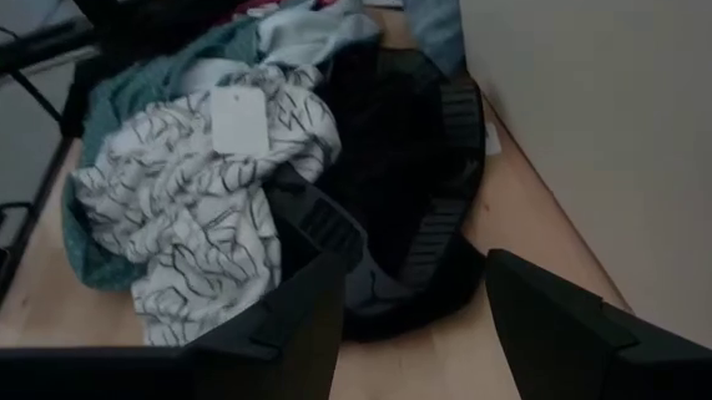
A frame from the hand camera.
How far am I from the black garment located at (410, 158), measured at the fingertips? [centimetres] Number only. 15.5
